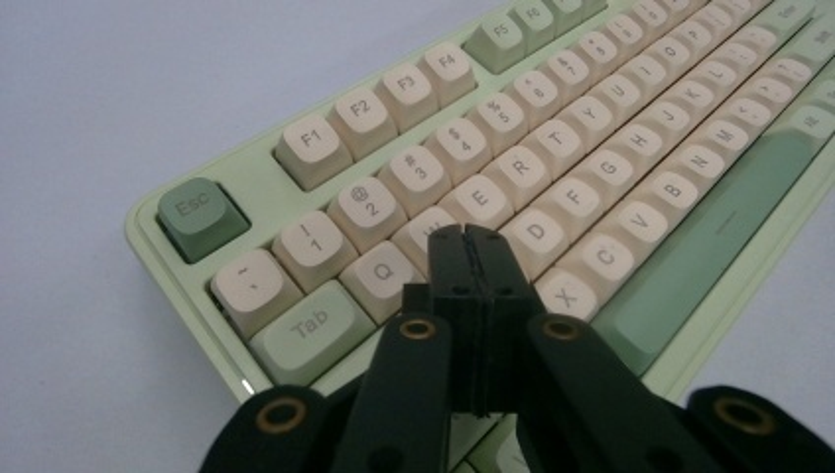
Looking at the Esc key, how wide is it? In m, please.
about 0.020 m
The Esc key at (201,215) from the long space bar at (704,237), distance? In m, please.
about 0.147 m
the depth at the Esc key? In m, please.
about 0.113 m
camera to the long space bar distance pls
In m, please.
about 0.131 m
